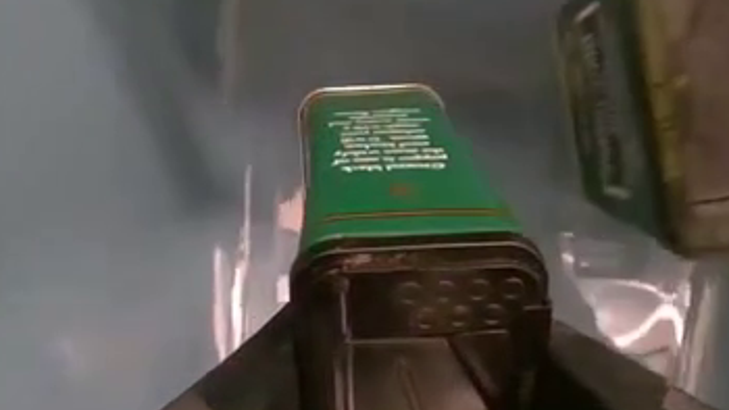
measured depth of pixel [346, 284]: 3.1 inches
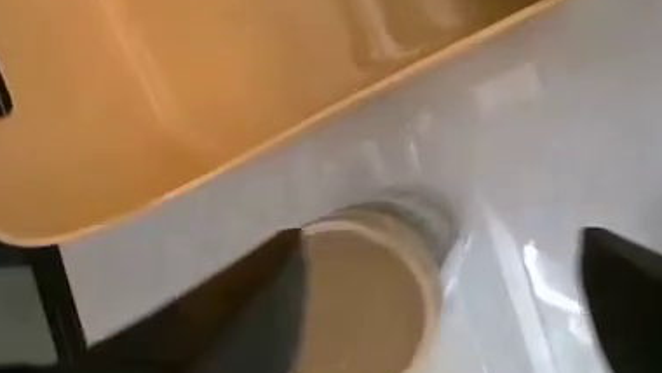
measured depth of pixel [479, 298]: 10.8 inches
